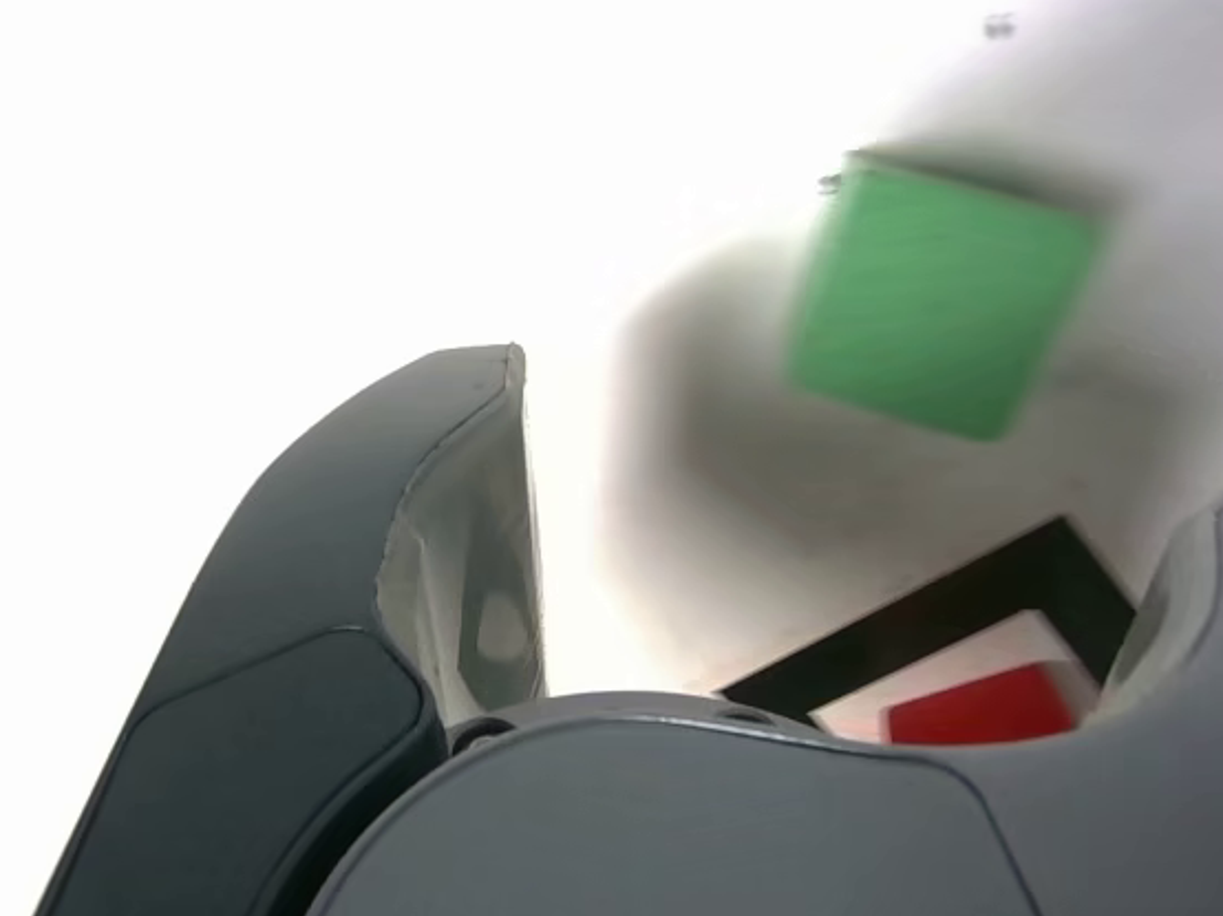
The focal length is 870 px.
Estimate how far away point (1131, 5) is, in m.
0.155
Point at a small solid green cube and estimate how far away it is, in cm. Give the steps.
Position in the image: (943, 283)
Edges: (814, 263), (1054, 337)
Span in the image = √((1054 − 814)² + (337 − 263)²) = 251 px
Physical span ≈ 4.2 cm
Distance from the camera = focal length × physical span ÷ span in the image = 870 × 4.2 ÷ 251 = 14.6 cm
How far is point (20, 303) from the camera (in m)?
0.255
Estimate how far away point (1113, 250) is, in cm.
17.1
